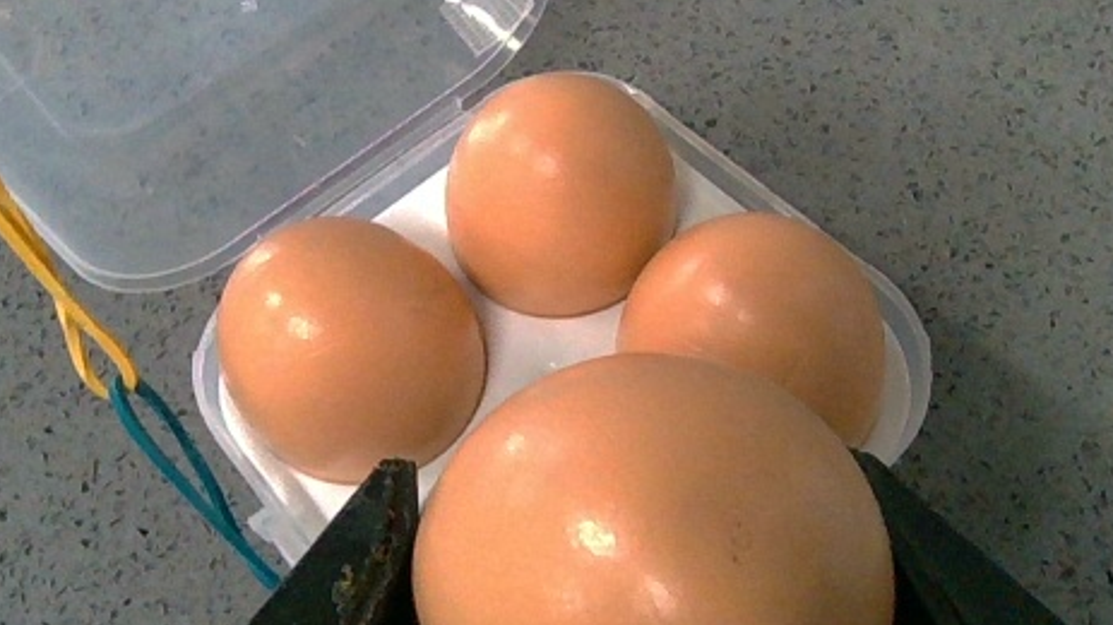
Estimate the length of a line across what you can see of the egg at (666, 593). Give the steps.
True span ≈ 3.9 cm
Edge pixels: (417, 593), (893, 593)
Span in pixels = 893 − 417 = 476 px
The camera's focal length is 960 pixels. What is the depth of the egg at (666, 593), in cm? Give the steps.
Depth = focal length × true span / span in pixels = 960 × 3.9 / 476 = 7.9 cm
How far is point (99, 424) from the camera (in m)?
0.200
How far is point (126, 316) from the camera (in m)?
0.214
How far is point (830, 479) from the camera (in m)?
0.080
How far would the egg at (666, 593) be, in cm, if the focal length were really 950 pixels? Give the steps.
Depth = focal length × true span / span in pixels = 950 × 3.9 / 476 = 7.8 cm
